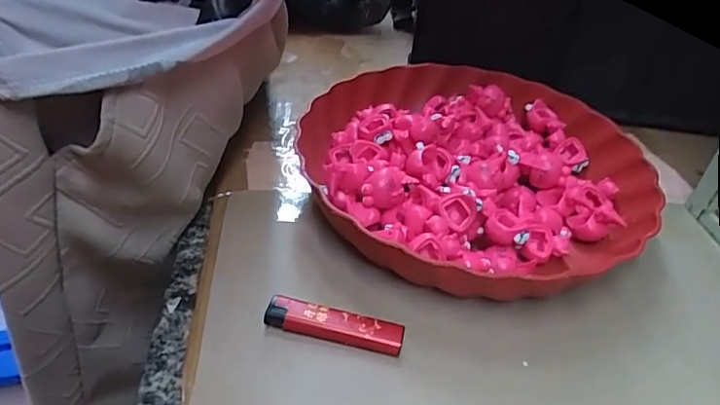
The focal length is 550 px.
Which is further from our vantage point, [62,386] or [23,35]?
[62,386]

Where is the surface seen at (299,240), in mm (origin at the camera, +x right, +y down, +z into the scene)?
(-40, 25, 363)

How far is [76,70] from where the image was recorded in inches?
9.76

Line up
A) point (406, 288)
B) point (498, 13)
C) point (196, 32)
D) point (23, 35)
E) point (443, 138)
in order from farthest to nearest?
point (498, 13) → point (443, 138) → point (406, 288) → point (196, 32) → point (23, 35)

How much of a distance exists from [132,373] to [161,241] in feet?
0.460

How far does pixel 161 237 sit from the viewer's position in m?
0.350

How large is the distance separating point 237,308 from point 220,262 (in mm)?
40

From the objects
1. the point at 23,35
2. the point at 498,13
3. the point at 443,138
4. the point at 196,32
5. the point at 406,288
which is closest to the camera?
the point at 23,35

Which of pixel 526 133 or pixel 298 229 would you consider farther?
pixel 526 133

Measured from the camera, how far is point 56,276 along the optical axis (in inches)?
12.35

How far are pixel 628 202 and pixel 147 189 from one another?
1.066 feet

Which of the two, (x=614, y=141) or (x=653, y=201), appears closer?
(x=653, y=201)

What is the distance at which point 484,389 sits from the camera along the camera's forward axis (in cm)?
30.0

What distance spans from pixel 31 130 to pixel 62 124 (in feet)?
0.047

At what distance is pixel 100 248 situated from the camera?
1.063ft

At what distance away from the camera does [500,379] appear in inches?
11.91

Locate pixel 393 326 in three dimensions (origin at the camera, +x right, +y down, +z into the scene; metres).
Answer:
(0.018, 0.068, 0.301)

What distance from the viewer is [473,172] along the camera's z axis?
38.7 cm

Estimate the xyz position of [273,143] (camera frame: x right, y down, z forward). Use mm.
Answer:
(-71, -48, 449)

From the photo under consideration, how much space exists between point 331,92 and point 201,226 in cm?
15.8

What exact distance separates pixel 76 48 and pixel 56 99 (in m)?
0.025

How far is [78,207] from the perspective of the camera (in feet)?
0.995

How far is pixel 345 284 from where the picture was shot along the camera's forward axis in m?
0.336
